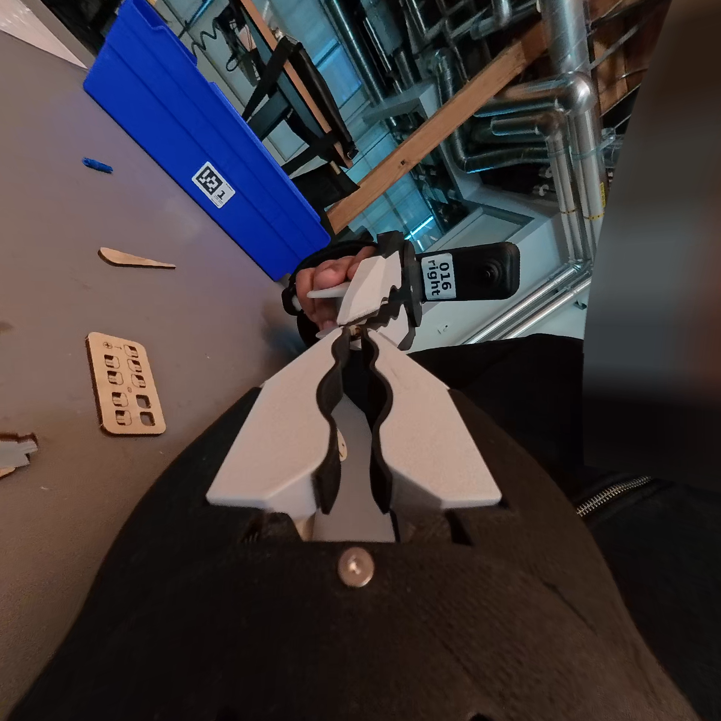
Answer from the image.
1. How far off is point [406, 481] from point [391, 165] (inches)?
117.5 in
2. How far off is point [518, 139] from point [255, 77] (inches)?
91.5 in
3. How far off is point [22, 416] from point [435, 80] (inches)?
185.0 in
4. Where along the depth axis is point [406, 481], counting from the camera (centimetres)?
6.8 cm
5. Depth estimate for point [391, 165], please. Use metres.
2.533 m
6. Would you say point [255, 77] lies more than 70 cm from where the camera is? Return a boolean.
true
